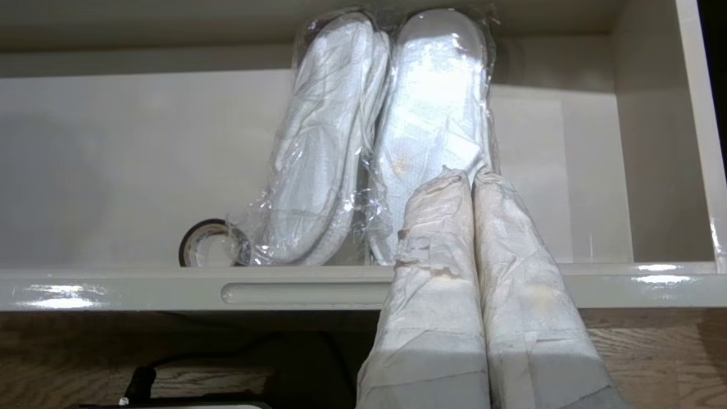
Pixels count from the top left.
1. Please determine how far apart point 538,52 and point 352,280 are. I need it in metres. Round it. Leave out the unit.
0.36
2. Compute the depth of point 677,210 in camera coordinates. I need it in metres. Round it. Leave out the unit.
0.38
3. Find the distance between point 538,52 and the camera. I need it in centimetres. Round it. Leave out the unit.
54
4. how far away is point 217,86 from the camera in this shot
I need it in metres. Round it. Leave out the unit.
0.59
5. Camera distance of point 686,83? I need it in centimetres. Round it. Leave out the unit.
36
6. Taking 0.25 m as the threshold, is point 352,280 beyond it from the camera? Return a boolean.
True
